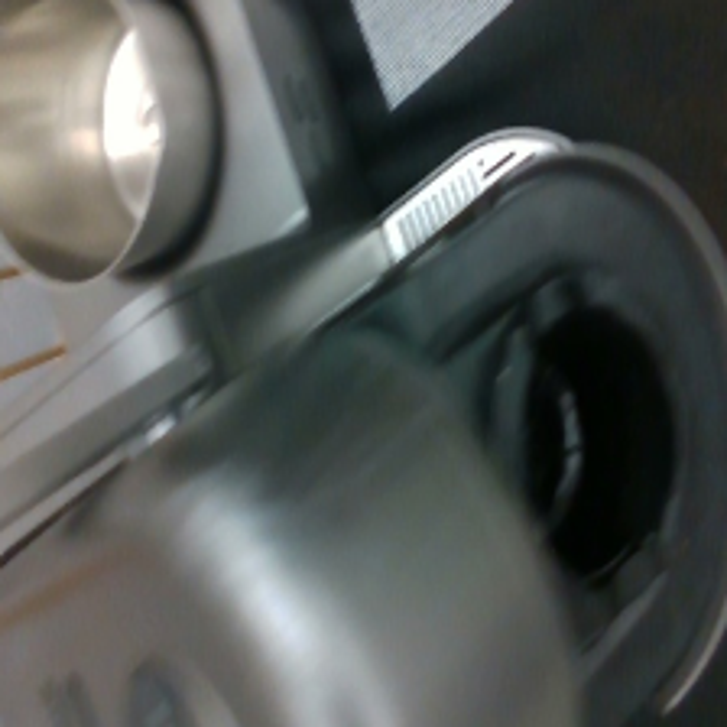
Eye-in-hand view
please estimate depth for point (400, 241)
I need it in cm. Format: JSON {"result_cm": 47.3}
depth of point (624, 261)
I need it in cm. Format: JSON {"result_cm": 22.5}
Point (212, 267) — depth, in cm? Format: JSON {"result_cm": 26.9}
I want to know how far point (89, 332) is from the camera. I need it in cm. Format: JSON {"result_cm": 40.7}
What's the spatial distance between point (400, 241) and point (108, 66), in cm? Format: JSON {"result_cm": 17.2}
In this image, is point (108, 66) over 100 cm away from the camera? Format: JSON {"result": false}
